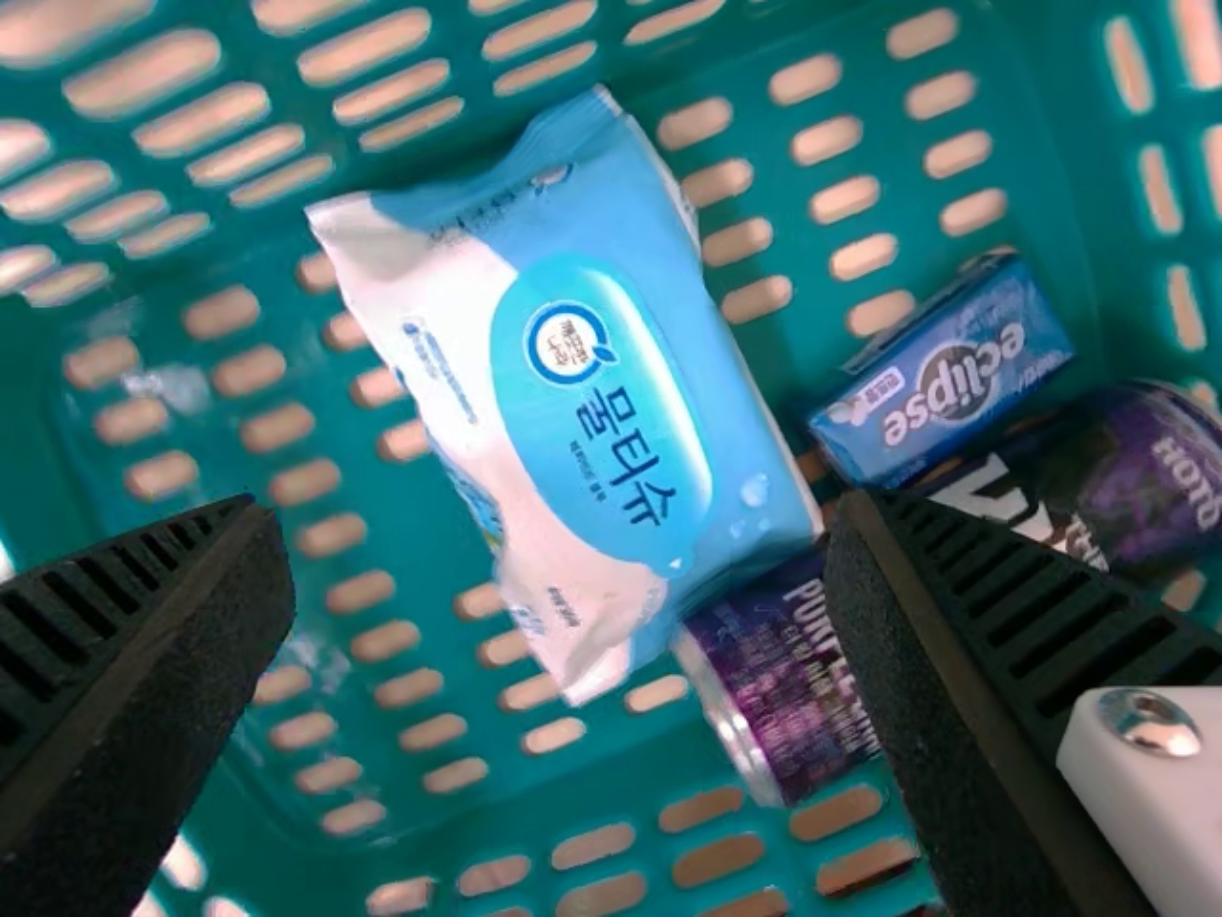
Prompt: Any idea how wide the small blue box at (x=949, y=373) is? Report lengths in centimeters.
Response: approximately 3.8cm

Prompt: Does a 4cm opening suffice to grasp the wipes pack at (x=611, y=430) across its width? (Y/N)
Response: N

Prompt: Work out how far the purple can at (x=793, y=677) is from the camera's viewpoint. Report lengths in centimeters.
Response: approximately 18.2cm

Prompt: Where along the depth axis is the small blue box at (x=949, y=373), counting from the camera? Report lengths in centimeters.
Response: approximately 20.8cm

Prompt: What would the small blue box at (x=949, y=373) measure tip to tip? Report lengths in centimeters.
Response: approximately 7.6cm

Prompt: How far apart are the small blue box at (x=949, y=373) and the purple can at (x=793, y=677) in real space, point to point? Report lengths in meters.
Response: approximately 0.095m

